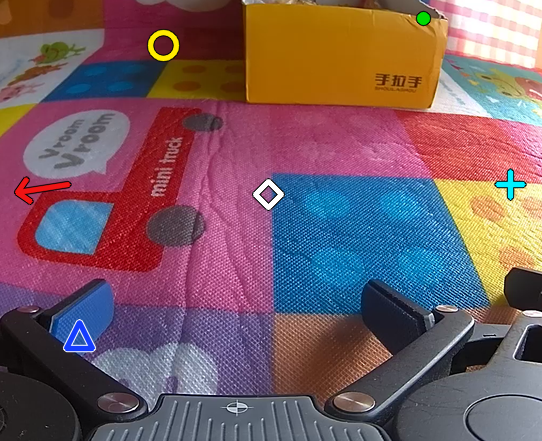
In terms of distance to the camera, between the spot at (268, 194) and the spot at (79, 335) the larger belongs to the spot at (268, 194).
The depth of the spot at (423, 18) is 26.0 cm.
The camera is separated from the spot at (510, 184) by 23.8 cm.
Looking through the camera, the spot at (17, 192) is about 21.3 cm away.
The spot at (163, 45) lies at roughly 39.2 cm from the camera.
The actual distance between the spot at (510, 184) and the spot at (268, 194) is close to 16.4 cm.
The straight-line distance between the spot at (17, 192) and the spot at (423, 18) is 30.5 cm.
